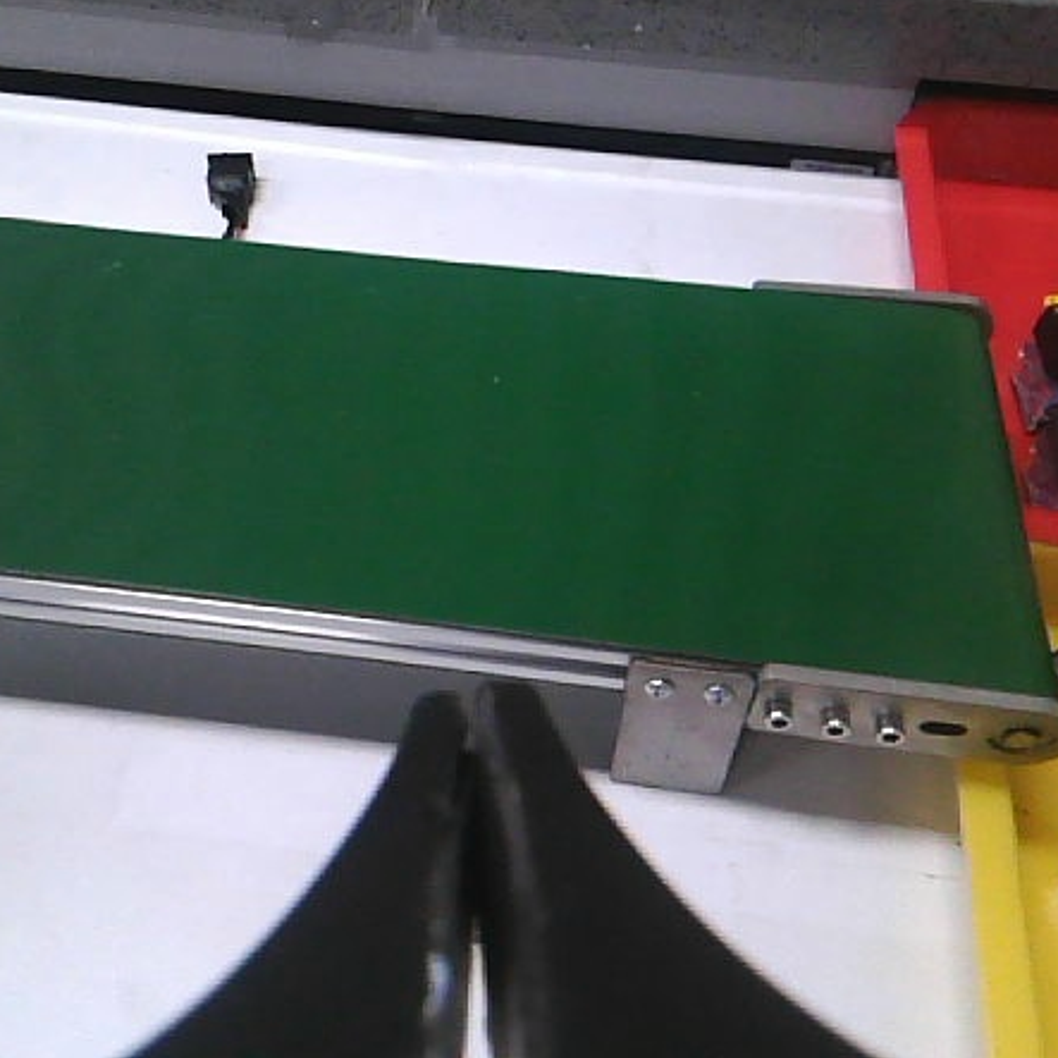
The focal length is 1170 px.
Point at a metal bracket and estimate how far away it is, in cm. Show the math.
Location: (684, 722)
Endpoints: (622, 716), (742, 735)
Apparent span = sqrt((742 - 622)**2 + (735 - 716)**2) = 121 px
True span ~ 3.3 cm
Depth = focal length * true span / apparent span = 1170 * 3.3 / 121 = 31.9 cm
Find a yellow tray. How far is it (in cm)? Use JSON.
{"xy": [1013, 918], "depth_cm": 30.4}
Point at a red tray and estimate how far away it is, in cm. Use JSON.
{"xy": [977, 201], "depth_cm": 53.7}
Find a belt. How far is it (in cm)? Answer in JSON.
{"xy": [309, 440], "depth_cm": 35.9}
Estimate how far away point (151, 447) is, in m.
0.357
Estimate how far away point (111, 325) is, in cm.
39.1
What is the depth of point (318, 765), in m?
0.366
